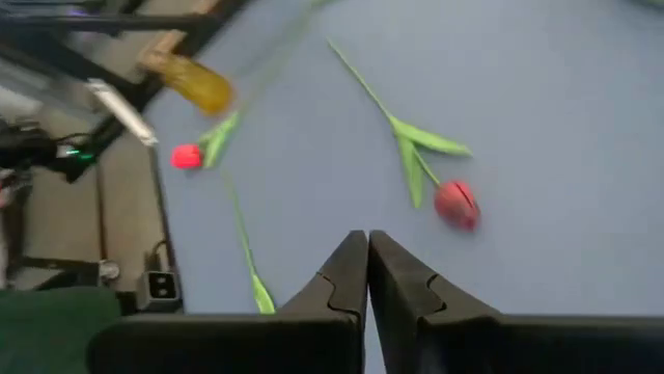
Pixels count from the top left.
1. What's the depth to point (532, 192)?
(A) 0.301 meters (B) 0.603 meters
(A)
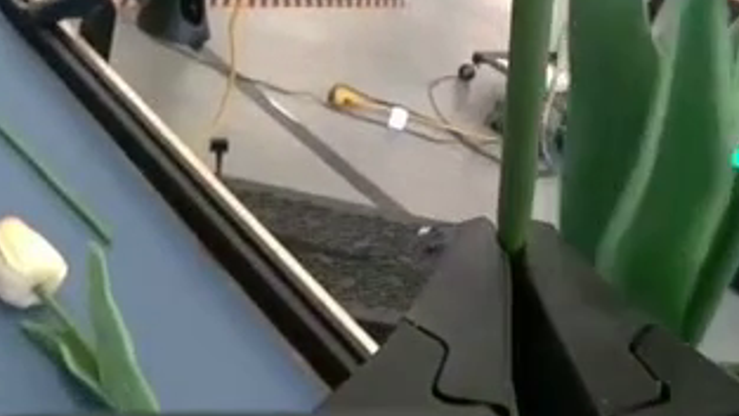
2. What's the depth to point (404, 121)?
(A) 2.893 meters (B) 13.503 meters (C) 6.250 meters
(A)
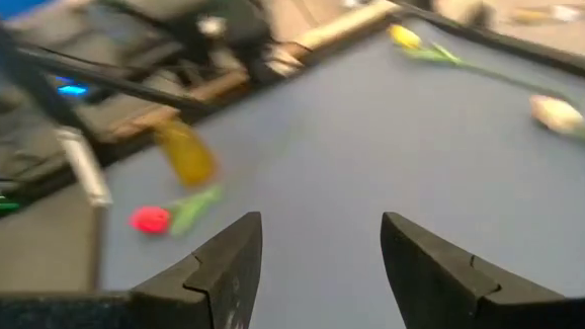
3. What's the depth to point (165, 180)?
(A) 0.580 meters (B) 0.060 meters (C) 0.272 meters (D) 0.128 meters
(A)
